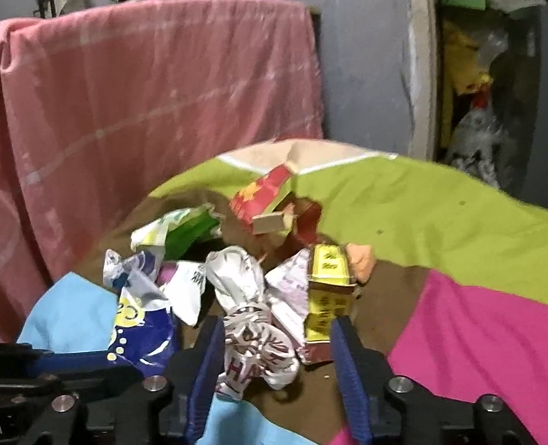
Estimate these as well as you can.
- Say which is nearer to the lens: the crumpled white bag at (255,340) or point (365,107).
- The crumpled white bag at (255,340).
- How far is point (99,265) from where the picture was taken?
- Maybe 241 millimeters.
- Need depth of point (288,141) from the camera.
- Roughly 372 millimeters from the viewpoint.
- Is it point (208,264) or point (319,56) that's closer to the camera?
- Point (208,264) is closer.
- Which one is deeper in the image, point (64,339) or point (276,419)?
- Probably point (64,339).
